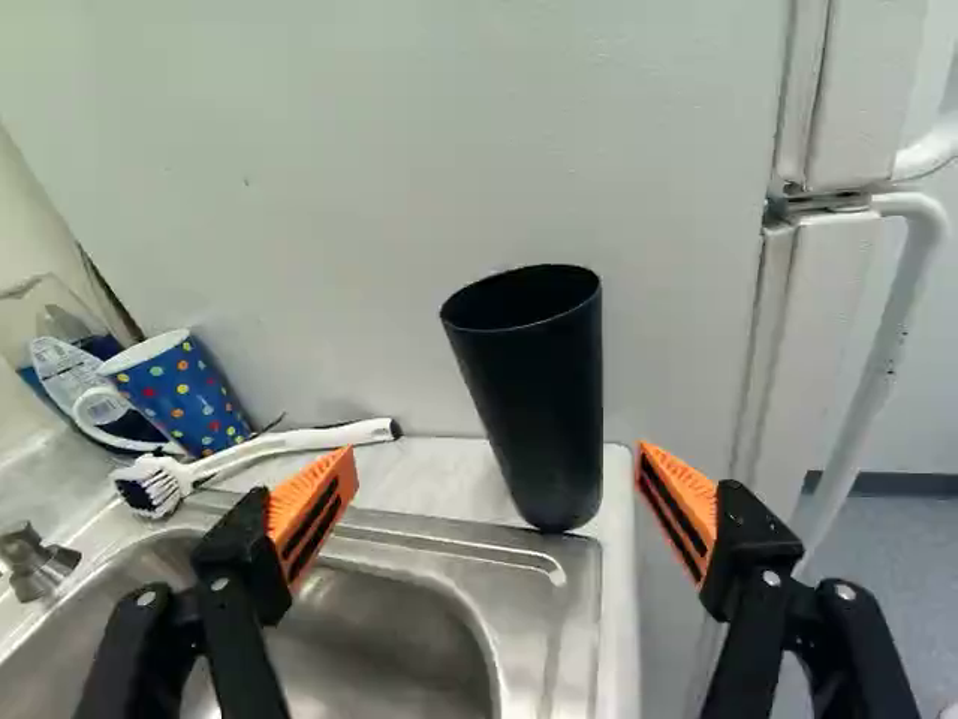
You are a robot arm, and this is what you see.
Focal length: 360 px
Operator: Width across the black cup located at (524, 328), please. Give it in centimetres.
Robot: 7.1cm.
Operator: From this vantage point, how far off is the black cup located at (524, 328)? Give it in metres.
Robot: 0.158m.
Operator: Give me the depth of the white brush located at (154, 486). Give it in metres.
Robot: 0.341m.
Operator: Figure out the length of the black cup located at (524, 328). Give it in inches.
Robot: 6.7in.
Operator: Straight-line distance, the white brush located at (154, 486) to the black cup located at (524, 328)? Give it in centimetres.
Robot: 40.8cm.
